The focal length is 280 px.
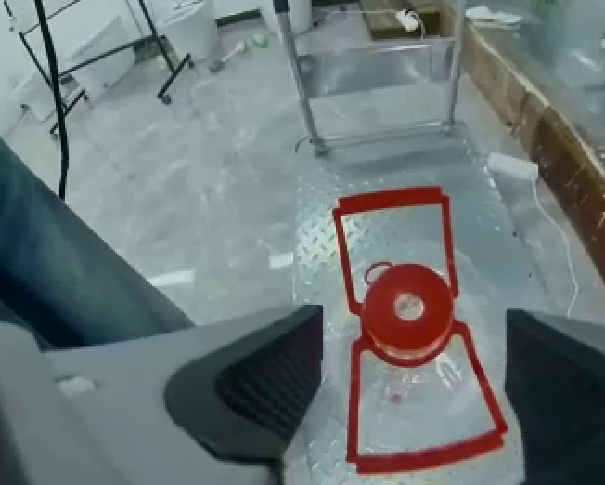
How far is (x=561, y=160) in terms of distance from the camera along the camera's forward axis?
680 mm

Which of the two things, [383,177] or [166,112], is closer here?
[383,177]

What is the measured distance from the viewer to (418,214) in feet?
2.444

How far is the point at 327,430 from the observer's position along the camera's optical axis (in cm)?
60.6

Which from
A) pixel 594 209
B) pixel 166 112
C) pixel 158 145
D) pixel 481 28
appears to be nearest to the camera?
pixel 594 209

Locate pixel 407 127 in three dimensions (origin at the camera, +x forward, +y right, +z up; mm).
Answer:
(863, 343, 391)

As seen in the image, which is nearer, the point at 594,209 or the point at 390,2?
the point at 594,209

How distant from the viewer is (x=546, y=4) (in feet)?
3.215

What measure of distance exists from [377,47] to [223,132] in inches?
41.52

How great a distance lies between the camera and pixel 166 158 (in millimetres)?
1514

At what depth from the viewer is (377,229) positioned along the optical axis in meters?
0.768

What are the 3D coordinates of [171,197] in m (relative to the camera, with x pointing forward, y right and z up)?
(1.351, -0.612, 0.182)

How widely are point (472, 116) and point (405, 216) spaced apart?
2.647 ft

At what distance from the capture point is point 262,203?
1175mm

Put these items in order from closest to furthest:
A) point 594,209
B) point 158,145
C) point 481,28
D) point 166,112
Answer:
point 594,209 → point 481,28 → point 158,145 → point 166,112

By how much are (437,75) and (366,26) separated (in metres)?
1.584

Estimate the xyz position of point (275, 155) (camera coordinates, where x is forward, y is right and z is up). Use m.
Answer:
(1.286, -0.134, 0.386)

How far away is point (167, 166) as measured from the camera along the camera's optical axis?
1.475 metres

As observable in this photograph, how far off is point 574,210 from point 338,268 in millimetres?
852

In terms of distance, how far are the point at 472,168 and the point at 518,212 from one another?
0.973 feet

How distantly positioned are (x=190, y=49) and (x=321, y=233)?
211.2 centimetres

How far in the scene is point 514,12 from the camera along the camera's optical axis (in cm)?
99.4

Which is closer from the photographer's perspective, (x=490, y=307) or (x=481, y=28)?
(x=490, y=307)
